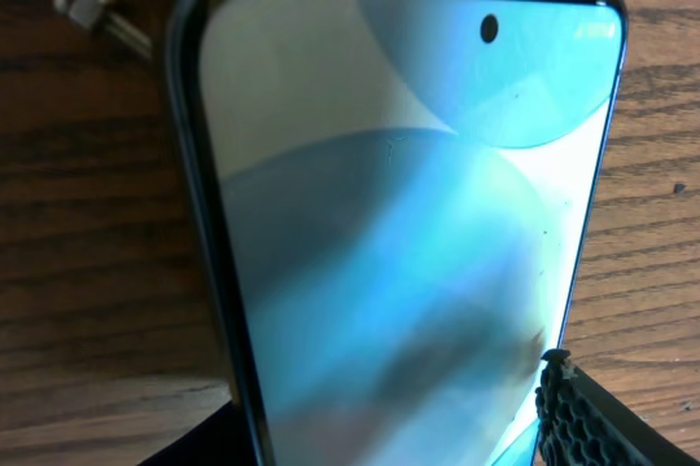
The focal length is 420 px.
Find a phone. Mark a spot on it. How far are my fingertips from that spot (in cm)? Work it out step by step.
Where the fingertips would meet: at (404, 382), depth ≈ 9.5 cm
Phone: at (390, 121), depth ≈ 6.4 cm
Ahead = object depth - fingertip depth = 6.4 - 9.5 = -3.1 cm
Right of the fingertips ≈ -0.2 cm
Down from the fingertips ≈ -5.1 cm
Straight-line distance = sqrt(ahead^2 + right^2 + down^2) = sqrt((-3.1)^2 + (-0.2)^2 + (-5.1)^2) = 6.0 cm
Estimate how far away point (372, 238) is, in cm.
7.1
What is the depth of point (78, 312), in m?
0.076
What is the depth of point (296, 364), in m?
0.077
